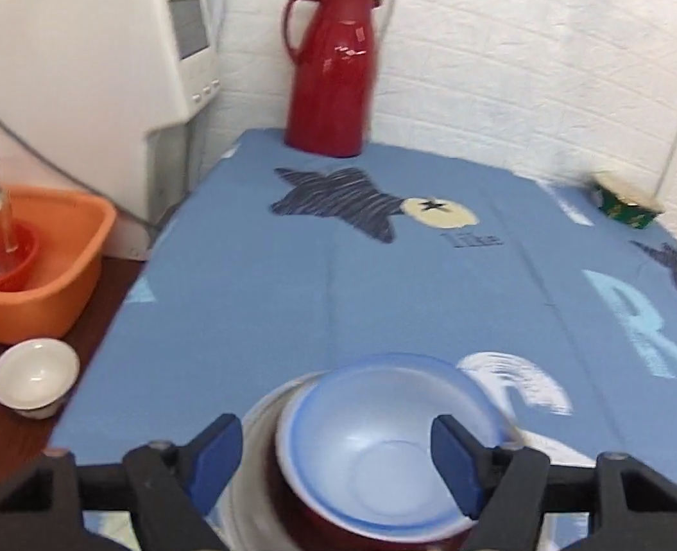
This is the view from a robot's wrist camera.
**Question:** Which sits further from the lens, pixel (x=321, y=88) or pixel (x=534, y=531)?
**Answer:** Pixel (x=321, y=88)

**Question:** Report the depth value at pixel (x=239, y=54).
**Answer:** 79.2 cm

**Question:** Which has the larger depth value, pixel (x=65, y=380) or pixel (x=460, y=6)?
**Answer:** Pixel (x=460, y=6)

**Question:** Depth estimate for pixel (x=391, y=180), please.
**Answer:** 72.2 cm

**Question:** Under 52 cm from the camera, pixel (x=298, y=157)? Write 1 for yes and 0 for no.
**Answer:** 0

